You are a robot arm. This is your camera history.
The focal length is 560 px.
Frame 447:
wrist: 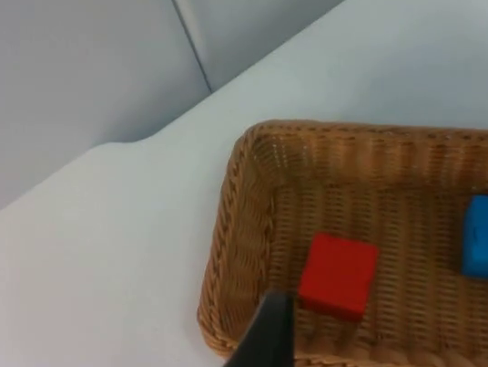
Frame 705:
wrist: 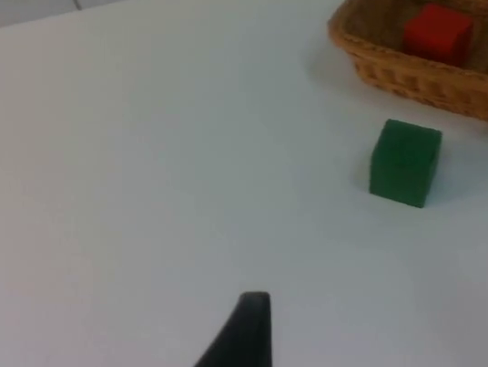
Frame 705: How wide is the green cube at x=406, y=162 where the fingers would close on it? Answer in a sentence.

The real width of the green cube at x=406, y=162 is roughly 51 millimeters.

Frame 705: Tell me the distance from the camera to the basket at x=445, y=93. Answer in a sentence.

The camera's distance to the basket at x=445, y=93 comes out to 525 millimeters.

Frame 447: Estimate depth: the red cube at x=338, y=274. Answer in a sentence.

The red cube at x=338, y=274 is at a depth of 408 millimeters.

